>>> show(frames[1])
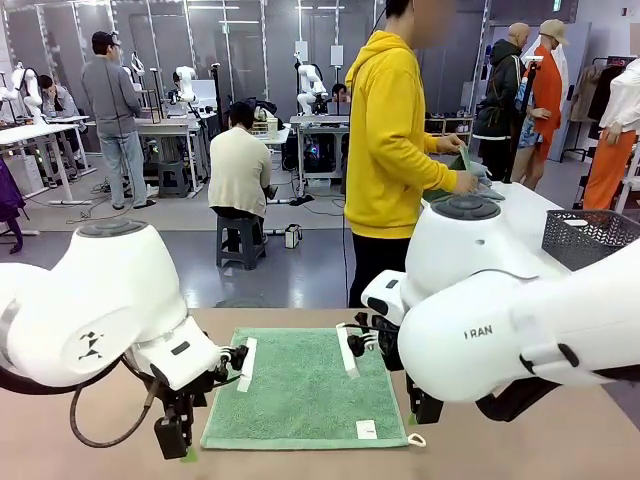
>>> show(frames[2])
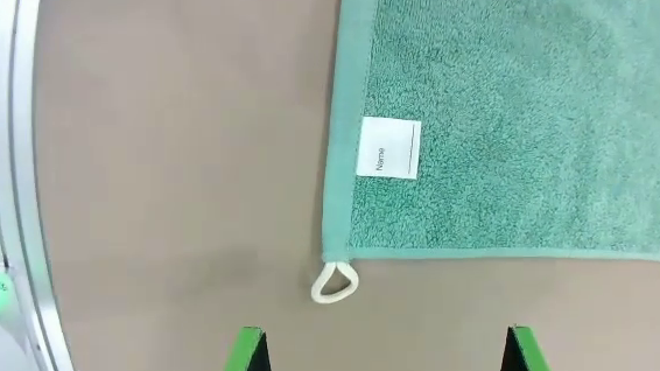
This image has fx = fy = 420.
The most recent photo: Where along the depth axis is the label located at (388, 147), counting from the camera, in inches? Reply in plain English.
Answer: It's roughly 8.9 inches from the lens.
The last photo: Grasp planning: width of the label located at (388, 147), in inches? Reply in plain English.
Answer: Close to 1.3 inches.
